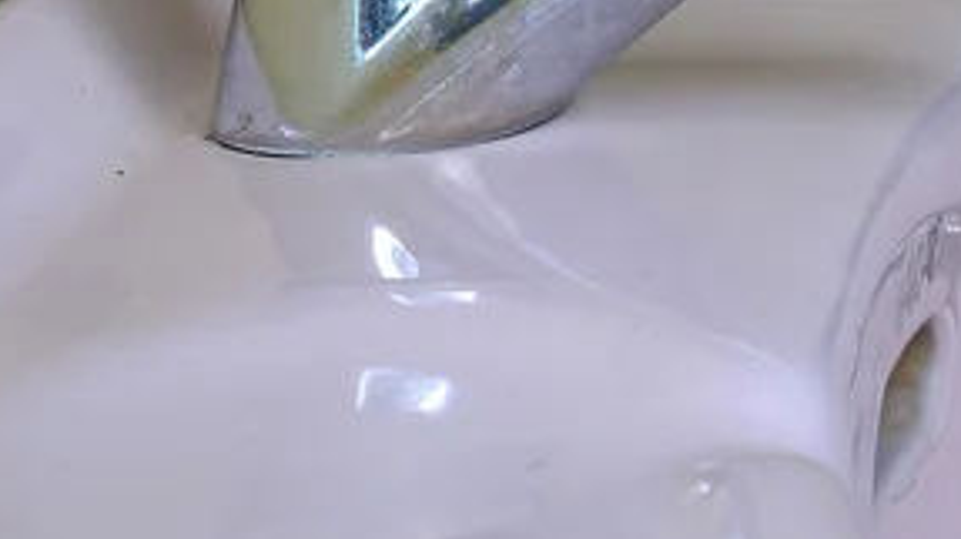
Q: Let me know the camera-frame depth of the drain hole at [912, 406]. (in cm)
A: 55.0 cm
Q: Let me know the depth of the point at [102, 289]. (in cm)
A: 48.5 cm
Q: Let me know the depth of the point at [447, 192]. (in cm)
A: 51.0 cm
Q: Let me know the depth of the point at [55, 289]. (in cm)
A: 48.6 cm
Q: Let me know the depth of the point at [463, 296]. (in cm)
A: 48.3 cm
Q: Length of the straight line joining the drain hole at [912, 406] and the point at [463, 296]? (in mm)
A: 91 mm
